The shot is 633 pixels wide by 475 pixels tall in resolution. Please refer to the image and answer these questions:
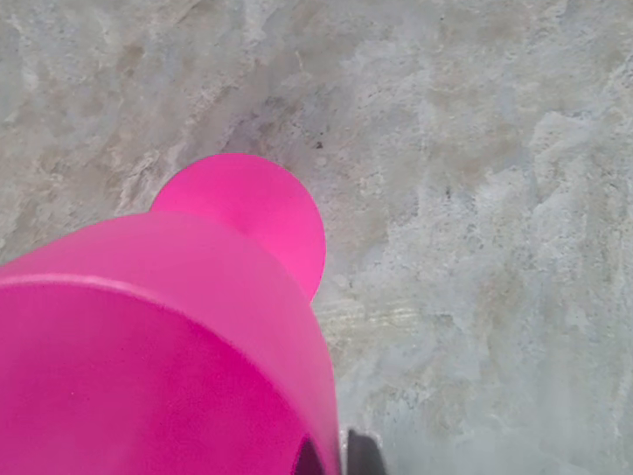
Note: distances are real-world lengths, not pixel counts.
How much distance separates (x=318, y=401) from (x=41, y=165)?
0.865 ft

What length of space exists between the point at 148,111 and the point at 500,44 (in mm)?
201

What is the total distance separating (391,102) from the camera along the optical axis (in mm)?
323

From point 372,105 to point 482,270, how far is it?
0.11 meters

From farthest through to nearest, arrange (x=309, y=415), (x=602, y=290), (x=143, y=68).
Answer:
(x=602, y=290)
(x=143, y=68)
(x=309, y=415)

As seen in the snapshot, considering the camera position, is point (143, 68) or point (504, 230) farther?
point (504, 230)

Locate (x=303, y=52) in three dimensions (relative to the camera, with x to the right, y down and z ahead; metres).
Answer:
(-0.007, -0.096, 0.314)

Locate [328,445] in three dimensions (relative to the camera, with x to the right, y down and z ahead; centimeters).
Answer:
(0.2, 2.7, 9.0)

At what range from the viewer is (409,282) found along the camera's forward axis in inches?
13.40

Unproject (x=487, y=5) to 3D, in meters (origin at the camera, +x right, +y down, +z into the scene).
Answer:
(0.098, -0.125, 0.320)

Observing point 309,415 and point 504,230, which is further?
point 504,230

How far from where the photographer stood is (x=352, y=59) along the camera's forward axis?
1.041ft

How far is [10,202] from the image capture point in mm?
311

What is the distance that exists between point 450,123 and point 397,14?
6.6 cm

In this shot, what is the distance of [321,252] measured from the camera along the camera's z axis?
0.26 meters

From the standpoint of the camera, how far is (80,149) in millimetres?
310

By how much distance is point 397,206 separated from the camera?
0.33 metres

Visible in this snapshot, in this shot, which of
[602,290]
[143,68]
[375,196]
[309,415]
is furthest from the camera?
[602,290]

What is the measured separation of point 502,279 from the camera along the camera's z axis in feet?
1.14

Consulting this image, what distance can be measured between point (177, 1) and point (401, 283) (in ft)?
0.63

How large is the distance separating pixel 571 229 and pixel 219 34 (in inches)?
9.03

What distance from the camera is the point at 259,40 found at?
311 mm
